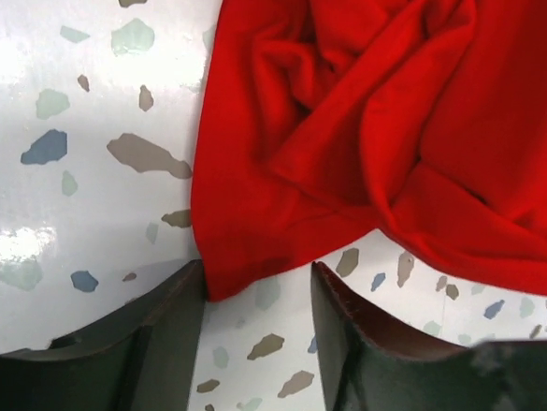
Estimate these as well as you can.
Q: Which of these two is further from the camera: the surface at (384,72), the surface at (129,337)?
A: the surface at (384,72)
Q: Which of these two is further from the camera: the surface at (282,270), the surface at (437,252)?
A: the surface at (282,270)
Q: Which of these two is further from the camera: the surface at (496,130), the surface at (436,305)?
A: the surface at (436,305)
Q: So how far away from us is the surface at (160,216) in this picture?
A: 14.1 cm
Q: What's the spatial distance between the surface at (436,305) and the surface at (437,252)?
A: 10.9 cm
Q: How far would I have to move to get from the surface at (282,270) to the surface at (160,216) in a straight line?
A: 5.8 cm
